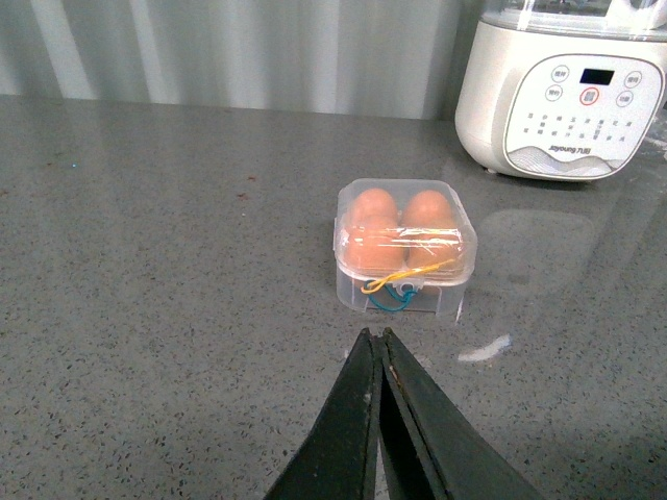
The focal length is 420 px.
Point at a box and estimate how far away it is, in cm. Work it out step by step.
Location: (403, 233)
Opposite edges: (333, 243), (475, 249)
Apparent size = √((475 - 333)² + (249 - 243)²) = 142 px
True size ≈ 10.0 cm
Depth = focal length · true size / apparent size = 420 · 10.0 / 142 = 29.6 cm
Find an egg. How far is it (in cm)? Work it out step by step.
Location: (429, 207)
Opposite edges: (405, 208), (450, 208)
Apparent size = 450 - 405 = 45 px
True size ≈ 3.4 cm
Depth = focal length · true size / apparent size = 420 · 3.4 / 45 = 31.7 cm
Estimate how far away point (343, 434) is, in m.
0.066
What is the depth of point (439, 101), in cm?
72.1
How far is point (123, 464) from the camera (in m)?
0.205
